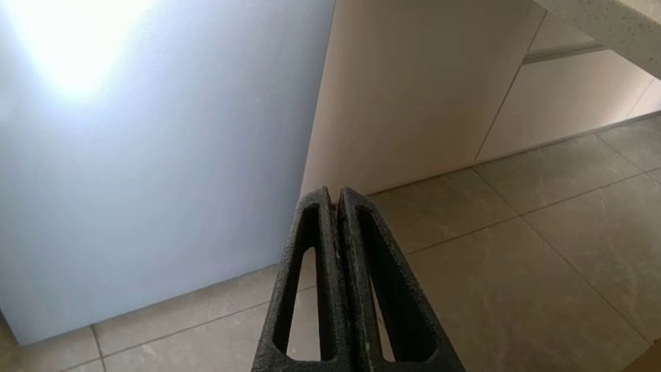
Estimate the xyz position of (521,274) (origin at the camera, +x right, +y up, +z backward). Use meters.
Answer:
(0.500, -0.235, -1.399)

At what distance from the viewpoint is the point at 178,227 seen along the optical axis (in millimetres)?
989

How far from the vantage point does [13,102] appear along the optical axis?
0.672 metres

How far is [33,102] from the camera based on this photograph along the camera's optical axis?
68.6 cm

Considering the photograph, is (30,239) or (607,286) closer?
(30,239)

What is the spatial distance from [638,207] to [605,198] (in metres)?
0.102

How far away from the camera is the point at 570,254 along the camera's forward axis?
4.873ft

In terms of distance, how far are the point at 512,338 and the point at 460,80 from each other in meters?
0.625

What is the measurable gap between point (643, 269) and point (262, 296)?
107.1 cm

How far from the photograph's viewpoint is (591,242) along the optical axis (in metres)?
1.531

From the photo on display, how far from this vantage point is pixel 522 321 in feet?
4.243

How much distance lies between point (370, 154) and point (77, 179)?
0.699 m

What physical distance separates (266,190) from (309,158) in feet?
0.555

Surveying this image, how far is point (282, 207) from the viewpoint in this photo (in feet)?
3.639

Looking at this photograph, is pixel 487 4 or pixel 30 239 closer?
pixel 30 239

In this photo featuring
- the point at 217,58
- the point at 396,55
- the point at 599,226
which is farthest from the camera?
the point at 599,226

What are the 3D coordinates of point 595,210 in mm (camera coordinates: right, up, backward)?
(798, -74, -1630)

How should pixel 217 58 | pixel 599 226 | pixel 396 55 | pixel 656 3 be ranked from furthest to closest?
pixel 599 226 → pixel 396 55 → pixel 217 58 → pixel 656 3

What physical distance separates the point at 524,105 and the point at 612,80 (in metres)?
0.362

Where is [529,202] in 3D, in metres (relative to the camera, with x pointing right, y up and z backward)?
(0.591, -0.051, -1.602)

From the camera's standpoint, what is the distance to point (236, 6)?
75.6 cm

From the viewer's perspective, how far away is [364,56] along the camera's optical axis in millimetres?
1060

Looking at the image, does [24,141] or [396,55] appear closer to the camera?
[24,141]
